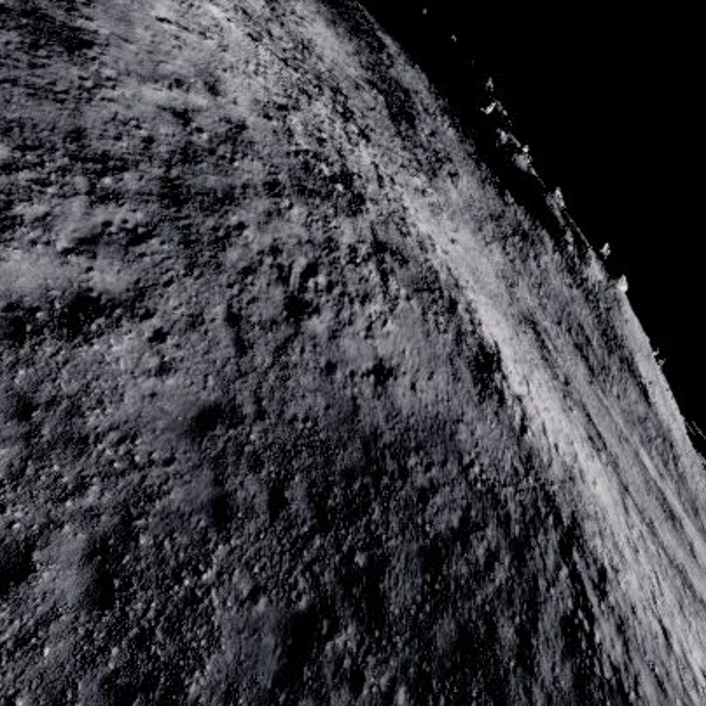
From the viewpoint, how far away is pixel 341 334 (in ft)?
51.1

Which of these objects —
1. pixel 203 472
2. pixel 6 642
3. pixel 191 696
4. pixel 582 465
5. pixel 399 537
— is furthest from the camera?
pixel 582 465

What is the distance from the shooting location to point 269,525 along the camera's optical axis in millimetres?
9867

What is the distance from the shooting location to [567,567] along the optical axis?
53.7 feet

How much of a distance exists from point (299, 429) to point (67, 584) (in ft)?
17.7

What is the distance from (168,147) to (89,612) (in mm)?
11439

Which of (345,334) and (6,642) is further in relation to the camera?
(345,334)

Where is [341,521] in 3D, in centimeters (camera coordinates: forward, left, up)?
(1104, 16, -338)

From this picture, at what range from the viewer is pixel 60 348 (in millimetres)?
9412

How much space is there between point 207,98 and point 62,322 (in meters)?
11.2

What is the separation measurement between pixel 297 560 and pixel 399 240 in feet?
59.2

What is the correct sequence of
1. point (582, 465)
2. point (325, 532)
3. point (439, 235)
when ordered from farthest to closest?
point (439, 235)
point (582, 465)
point (325, 532)

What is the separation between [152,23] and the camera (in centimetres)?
1861

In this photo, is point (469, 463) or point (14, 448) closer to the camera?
point (14, 448)

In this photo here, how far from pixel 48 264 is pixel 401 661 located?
9137 mm

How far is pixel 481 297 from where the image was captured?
3455 cm

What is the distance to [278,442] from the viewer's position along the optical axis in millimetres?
11302

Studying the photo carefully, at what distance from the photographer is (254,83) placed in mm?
22656

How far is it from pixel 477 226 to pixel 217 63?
1489 inches

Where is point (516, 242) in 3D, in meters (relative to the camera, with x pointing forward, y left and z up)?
(64.33, -19.46, 12.84)

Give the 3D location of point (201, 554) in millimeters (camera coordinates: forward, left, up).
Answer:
(8691, 2216, -3086)

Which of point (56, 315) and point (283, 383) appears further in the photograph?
point (283, 383)

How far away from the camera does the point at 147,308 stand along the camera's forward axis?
11.2m
